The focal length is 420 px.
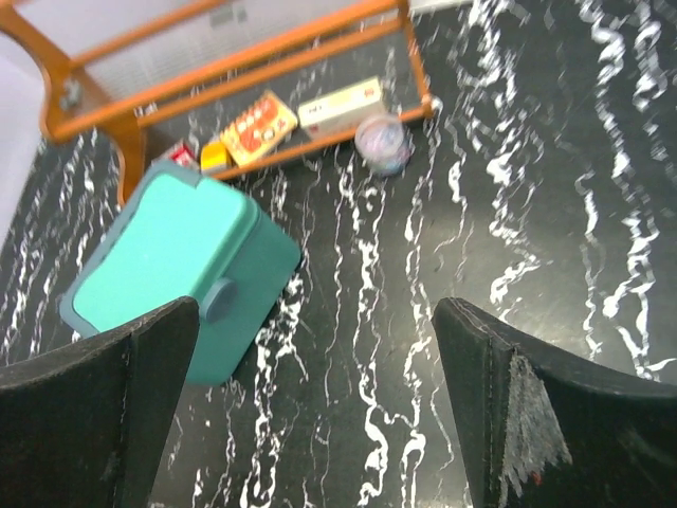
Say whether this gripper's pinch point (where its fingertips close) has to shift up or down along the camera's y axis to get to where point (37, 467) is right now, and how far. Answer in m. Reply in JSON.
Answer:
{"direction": "down", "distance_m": 0.017}

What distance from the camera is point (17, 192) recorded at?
0.802m

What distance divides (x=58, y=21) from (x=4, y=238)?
0.422 m

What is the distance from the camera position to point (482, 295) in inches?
17.92

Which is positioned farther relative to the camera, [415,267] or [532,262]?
[415,267]

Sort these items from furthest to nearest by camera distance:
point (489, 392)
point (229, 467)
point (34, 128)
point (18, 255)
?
1. point (34, 128)
2. point (18, 255)
3. point (229, 467)
4. point (489, 392)

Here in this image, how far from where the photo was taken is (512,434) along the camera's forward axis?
89 millimetres

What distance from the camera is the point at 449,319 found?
13.4cm

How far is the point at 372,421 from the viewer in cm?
44.8

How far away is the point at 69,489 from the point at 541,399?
0.292 ft

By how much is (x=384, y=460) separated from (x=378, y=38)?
0.573 m

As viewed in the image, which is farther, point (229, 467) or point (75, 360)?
point (229, 467)

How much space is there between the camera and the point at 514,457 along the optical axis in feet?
0.288

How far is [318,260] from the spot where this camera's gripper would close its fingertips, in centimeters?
38.7

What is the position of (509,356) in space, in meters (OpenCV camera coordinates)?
(0.037, 0.021, 0.091)

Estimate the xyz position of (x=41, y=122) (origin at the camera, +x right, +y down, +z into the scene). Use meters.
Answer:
(-0.388, -0.177, 0.536)

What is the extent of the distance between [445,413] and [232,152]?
463mm

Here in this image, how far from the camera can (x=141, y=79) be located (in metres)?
0.557

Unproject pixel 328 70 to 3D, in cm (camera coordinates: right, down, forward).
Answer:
(-1.7, -29.0, 64.1)

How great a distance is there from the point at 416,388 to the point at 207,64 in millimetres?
466

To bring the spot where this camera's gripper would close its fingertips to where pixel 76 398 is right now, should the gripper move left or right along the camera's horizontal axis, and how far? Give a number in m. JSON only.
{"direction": "left", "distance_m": 0.041}

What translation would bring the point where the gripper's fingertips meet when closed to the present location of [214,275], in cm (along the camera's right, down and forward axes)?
(-11.5, 0.1, 25.9)

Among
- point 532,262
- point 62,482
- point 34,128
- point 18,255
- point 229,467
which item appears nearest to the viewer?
point 62,482

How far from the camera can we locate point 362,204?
543 mm

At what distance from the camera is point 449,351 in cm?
13.5

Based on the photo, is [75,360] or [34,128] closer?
[75,360]

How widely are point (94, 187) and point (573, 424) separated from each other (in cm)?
82.8
